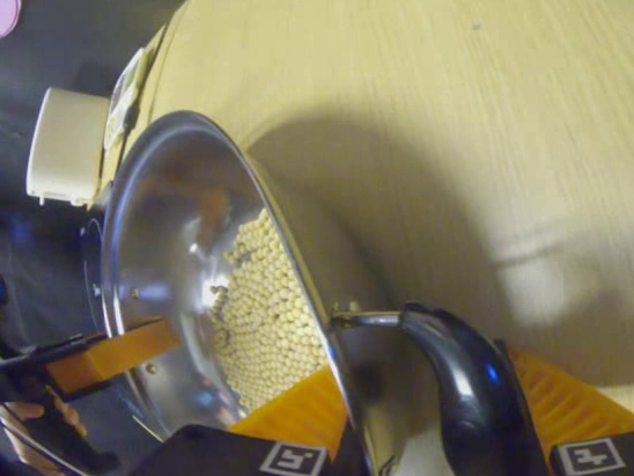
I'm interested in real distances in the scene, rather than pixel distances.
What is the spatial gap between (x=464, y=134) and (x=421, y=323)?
0.334 feet

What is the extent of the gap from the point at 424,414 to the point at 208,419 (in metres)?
0.21

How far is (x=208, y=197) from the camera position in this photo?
0.872 ft

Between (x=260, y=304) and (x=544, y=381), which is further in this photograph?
(x=260, y=304)

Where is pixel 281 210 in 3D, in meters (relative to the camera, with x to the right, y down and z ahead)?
(-0.012, -0.010, 0.120)

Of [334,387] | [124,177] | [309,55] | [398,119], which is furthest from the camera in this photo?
[124,177]

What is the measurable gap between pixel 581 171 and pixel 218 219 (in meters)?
0.24

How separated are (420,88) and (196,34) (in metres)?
0.37

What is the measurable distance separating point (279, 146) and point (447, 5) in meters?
0.14

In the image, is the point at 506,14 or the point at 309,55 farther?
the point at 309,55

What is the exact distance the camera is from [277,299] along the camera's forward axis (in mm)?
237

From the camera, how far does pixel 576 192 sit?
11.5cm

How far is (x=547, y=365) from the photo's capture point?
0.337ft

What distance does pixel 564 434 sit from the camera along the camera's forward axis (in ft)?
0.22

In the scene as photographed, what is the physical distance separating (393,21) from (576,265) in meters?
0.18

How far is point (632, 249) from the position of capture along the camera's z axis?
0.10 metres

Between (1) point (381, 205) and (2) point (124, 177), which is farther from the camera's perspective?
(2) point (124, 177)

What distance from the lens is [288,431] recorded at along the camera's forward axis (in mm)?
95

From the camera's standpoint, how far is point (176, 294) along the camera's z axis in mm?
308

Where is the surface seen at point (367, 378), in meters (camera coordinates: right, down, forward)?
(0.013, 0.051, 0.111)

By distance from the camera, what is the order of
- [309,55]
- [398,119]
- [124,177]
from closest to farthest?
[398,119] < [309,55] < [124,177]

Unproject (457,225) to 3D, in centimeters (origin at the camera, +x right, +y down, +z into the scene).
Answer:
(6.1, -0.6, 15.3)

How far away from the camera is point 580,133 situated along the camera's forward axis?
0.368 ft
